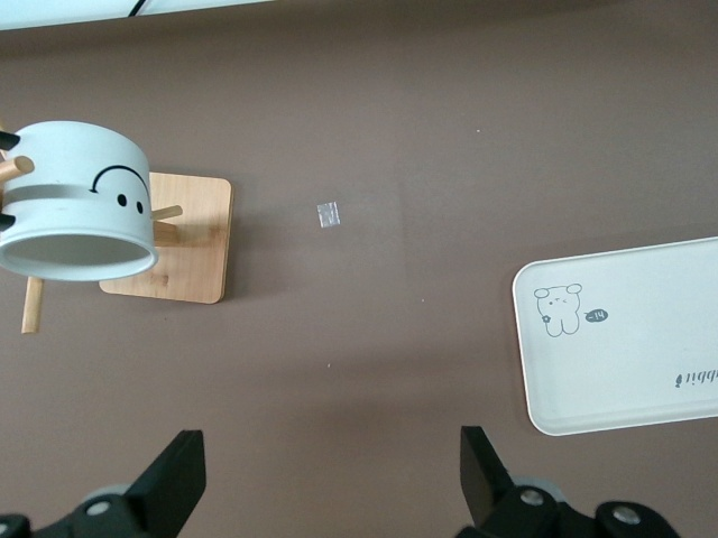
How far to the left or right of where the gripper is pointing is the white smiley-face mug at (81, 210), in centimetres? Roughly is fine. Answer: Left: 17cm.
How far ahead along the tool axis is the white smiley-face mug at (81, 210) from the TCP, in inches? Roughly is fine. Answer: About 4in.
